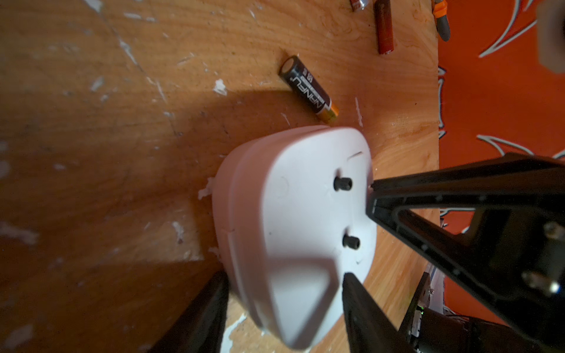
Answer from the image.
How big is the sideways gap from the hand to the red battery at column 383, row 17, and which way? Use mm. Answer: Right 100 millimeters.
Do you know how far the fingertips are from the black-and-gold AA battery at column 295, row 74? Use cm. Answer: About 10.3 centimeters.
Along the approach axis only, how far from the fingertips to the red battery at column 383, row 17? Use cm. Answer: About 18.4 centimeters.
